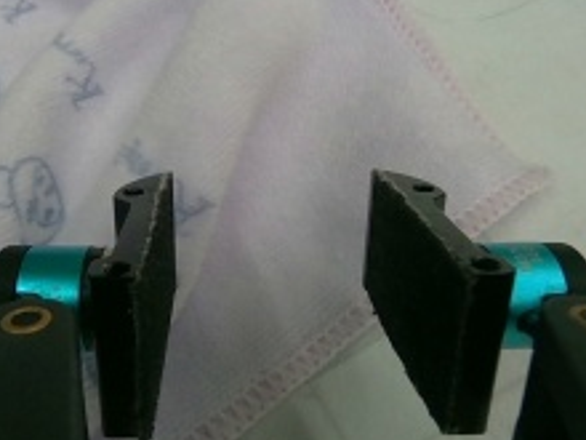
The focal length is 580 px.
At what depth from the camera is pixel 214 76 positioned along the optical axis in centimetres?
12.7

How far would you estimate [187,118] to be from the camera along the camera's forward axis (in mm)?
123

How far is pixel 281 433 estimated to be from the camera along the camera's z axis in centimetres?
11.1

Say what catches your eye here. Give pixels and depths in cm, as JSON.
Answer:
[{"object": "pink stitched hem", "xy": [432, 68], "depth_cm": 14.2}]

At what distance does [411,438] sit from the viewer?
111 millimetres

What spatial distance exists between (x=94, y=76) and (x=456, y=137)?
8.4cm

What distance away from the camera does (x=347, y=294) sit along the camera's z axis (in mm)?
104

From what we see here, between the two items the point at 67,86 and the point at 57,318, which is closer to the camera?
the point at 57,318

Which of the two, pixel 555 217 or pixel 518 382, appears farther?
pixel 555 217

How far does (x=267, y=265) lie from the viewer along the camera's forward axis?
11.0 centimetres

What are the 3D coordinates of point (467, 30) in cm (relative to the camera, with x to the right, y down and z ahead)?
(4.3, -4.8, 15.1)

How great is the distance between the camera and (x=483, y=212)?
11.5 cm

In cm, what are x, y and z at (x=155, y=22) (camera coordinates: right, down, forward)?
(-3.5, -5.1, 14.4)

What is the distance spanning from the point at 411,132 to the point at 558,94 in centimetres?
4.0

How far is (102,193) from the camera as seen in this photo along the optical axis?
0.386 feet

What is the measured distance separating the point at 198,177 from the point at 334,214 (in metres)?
0.029

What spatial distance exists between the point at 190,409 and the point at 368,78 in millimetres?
82

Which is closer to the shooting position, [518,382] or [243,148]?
[518,382]
